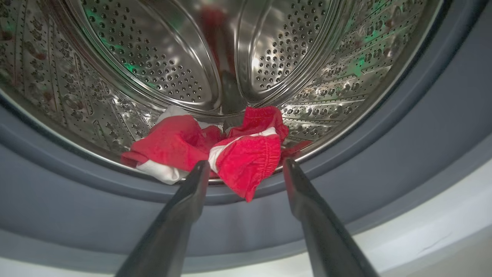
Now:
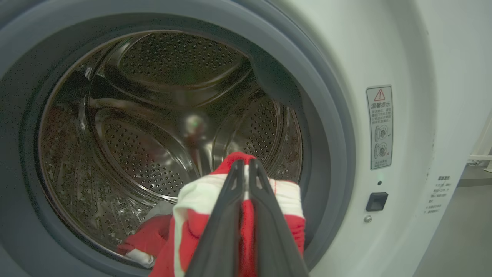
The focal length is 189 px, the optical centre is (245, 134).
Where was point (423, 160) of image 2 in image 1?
out of view
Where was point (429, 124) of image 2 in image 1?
out of view
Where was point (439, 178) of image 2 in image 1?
out of view
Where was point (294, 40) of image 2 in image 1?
out of view
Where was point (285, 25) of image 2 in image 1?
out of view
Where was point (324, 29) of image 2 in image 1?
out of view
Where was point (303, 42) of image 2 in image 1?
out of view
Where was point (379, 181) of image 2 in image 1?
out of view
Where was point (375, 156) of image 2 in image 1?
out of view
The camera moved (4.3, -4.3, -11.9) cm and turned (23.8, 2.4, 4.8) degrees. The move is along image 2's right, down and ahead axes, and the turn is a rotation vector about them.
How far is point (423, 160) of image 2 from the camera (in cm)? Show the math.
In image 1: out of view, so can't triangulate
Estimated depth ≈ 16.8 cm
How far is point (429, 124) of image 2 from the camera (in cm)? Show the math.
In image 1: out of view, so can't triangulate
Estimated depth ≈ 15.4 cm
